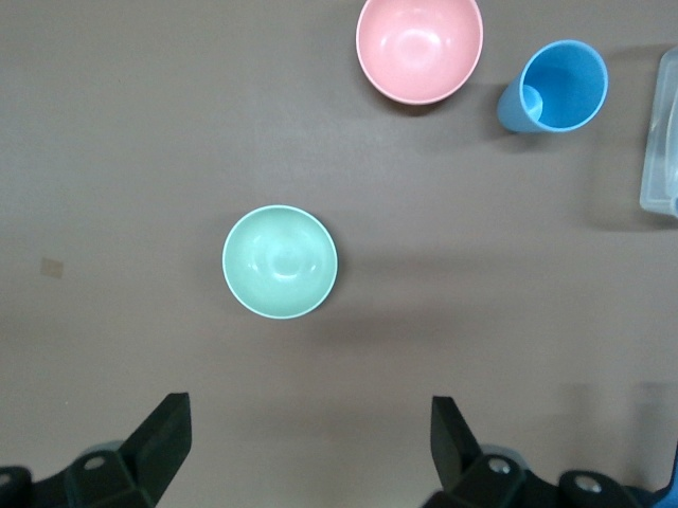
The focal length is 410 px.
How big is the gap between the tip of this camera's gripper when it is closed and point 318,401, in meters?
0.423

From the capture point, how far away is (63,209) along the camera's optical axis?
528mm

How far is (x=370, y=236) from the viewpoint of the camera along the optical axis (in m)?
0.525

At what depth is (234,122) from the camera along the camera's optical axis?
0.505 metres

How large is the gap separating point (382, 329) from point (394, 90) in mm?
297

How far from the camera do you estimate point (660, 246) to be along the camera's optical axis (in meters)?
0.515

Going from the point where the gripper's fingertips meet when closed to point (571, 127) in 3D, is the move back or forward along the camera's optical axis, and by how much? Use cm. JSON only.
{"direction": "forward", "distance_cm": 23.3}

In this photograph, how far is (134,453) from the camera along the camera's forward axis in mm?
113

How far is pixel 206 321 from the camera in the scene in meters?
0.548

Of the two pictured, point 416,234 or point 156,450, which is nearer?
point 156,450

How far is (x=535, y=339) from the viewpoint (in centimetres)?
53.9

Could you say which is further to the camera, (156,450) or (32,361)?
(32,361)

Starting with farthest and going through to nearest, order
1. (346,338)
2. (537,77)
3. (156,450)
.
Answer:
1. (346,338)
2. (537,77)
3. (156,450)

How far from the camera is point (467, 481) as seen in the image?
99 millimetres

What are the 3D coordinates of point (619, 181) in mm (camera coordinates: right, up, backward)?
(344, 92, -504)

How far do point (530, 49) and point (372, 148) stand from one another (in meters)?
0.219

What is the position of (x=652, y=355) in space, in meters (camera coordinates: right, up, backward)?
(0.411, -0.132, -0.538)

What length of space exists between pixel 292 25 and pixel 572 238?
43.3 centimetres

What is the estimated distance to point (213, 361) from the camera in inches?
21.93

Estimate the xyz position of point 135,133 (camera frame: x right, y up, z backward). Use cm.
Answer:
(-25.9, 15.3, -51.0)

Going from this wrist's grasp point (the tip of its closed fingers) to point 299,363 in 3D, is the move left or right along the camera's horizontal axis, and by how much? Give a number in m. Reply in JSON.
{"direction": "left", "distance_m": 0.047}

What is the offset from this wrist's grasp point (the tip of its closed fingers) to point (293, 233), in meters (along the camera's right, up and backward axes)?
(-0.048, 0.088, -0.347)

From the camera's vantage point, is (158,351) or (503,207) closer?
(503,207)

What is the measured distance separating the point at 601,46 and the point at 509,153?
0.161 m

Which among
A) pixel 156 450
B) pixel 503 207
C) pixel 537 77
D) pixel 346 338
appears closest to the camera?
pixel 156 450

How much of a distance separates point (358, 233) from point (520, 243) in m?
0.206

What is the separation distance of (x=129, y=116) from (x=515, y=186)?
488mm
